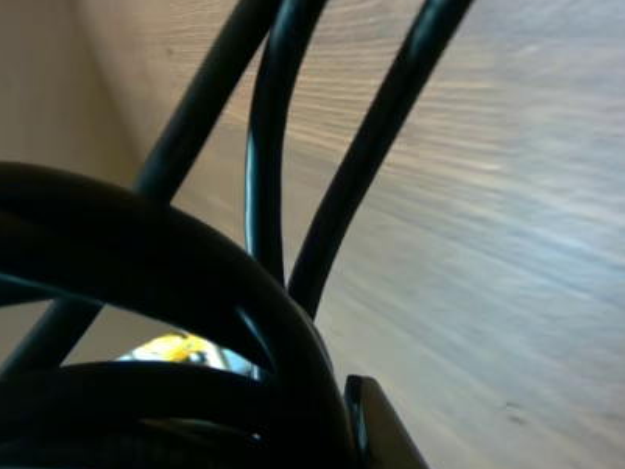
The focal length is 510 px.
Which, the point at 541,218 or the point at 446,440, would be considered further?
the point at 446,440

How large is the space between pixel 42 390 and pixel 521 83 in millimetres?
113

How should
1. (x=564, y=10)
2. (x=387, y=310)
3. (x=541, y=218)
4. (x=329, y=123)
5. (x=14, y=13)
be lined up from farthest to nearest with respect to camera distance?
(x=14, y=13)
(x=387, y=310)
(x=329, y=123)
(x=541, y=218)
(x=564, y=10)

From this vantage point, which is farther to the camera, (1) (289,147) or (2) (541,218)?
(1) (289,147)

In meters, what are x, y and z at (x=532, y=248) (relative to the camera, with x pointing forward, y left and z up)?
(0.140, -0.061, -0.004)

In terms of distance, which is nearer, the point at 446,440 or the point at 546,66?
the point at 546,66

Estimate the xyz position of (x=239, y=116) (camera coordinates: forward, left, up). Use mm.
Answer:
(291, 42, 69)

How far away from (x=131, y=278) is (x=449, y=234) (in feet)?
0.418

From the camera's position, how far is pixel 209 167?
400mm

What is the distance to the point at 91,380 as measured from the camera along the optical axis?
0.222 ft

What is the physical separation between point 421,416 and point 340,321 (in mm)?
70

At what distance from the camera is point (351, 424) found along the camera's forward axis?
76 millimetres

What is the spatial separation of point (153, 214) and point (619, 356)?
0.125 meters

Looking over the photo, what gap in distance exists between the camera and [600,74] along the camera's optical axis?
10.0 centimetres

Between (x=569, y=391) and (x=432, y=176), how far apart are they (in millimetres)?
78

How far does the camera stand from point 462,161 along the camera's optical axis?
14.8 cm

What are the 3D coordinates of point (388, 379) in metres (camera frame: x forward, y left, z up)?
(0.281, -0.042, -0.080)

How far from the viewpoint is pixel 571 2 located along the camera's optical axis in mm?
98

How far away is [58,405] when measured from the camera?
0.215ft

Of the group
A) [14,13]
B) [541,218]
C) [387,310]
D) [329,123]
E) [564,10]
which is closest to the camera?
[564,10]

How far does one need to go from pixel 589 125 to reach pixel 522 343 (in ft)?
0.270

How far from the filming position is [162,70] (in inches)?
15.22

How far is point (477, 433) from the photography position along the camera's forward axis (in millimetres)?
222
